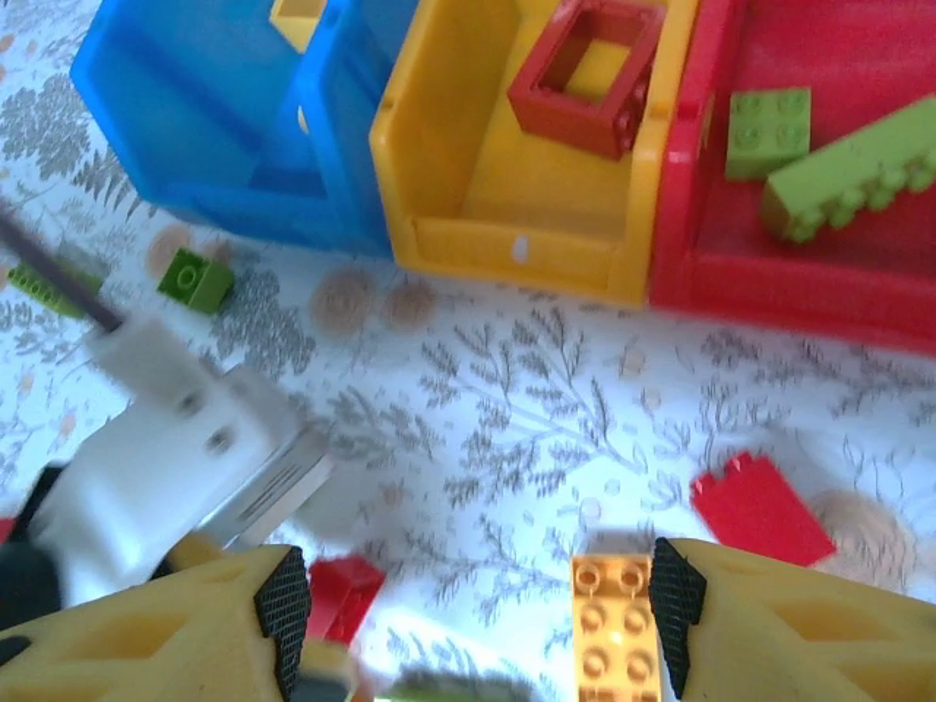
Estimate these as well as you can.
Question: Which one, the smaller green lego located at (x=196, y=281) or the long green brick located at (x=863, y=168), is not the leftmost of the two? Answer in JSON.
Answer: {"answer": "the long green brick"}

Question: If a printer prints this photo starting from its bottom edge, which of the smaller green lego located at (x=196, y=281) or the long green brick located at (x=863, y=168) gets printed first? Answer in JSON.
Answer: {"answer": "the smaller green lego"}

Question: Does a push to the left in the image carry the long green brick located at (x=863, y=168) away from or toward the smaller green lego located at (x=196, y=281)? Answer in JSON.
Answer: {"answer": "toward"}

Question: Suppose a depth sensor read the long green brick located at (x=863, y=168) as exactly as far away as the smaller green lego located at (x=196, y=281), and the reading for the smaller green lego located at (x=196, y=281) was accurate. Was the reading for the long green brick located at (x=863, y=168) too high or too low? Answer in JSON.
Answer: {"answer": "too high"}

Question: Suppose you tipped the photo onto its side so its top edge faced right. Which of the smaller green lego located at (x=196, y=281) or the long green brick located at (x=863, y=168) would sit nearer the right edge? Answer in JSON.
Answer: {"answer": "the long green brick"}

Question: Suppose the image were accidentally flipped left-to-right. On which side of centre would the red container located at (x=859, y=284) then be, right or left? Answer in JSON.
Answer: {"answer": "left"}

